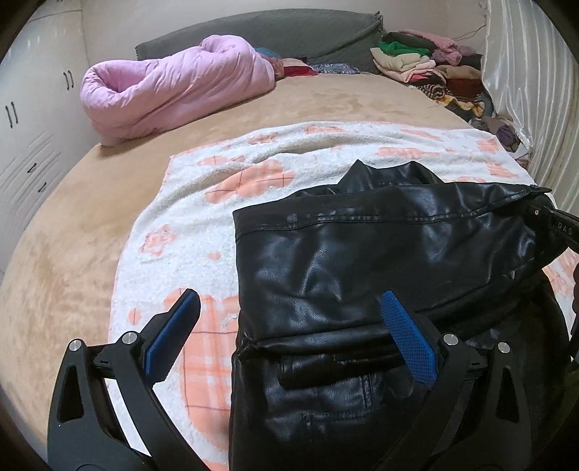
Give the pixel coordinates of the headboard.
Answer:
[289, 32]

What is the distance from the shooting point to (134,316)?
0.211 metres

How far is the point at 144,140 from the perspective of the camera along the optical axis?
0.673 meters

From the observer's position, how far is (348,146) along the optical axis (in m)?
0.438

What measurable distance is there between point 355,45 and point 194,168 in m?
1.840

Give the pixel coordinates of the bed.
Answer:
[65,225]

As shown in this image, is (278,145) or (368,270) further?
(278,145)

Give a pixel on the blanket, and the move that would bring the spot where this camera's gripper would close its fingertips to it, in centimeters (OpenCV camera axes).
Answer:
(203, 225), offset (-12.4, -4.4, 17.6)

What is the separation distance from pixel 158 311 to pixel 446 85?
77.44 inches

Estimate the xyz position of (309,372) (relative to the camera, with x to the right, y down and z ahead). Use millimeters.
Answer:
(17, 114, 153)

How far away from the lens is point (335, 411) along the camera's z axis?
13.6 centimetres

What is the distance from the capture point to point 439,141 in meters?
0.482

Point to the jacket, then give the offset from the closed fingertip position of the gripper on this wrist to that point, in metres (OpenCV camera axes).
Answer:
[380, 261], offset (0.090, -0.005, 0.075)

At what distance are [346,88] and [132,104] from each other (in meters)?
0.958

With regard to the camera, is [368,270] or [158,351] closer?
[158,351]

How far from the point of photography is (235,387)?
14.9cm

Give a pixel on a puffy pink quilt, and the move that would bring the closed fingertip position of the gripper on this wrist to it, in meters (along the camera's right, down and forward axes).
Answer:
[169,86], offset (-0.413, -0.536, 0.440)

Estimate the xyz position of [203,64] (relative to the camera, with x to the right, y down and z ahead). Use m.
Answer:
(-0.308, -0.595, 0.588)

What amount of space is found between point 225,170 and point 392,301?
346 mm

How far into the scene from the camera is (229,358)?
0.598ft

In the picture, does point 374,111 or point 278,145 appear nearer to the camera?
point 278,145

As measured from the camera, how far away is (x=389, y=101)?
0.759 meters
